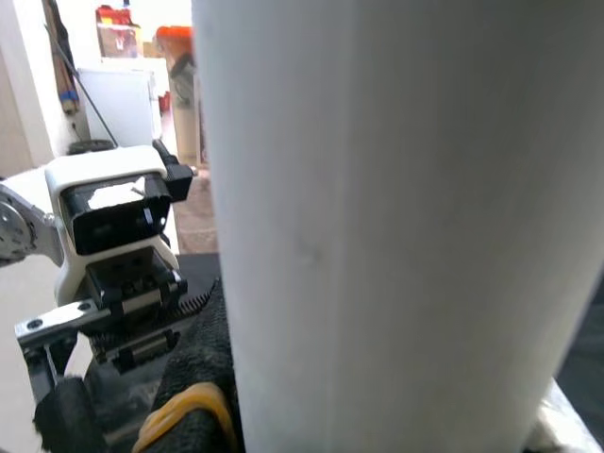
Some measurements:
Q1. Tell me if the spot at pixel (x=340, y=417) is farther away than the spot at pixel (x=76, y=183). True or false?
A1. False

